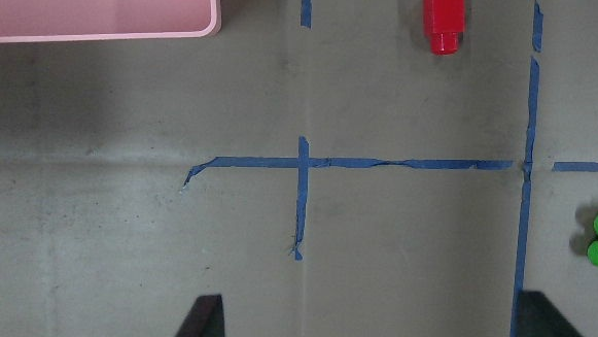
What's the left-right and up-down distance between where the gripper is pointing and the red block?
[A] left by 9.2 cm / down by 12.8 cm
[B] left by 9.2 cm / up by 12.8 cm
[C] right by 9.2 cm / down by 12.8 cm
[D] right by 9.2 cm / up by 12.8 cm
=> D
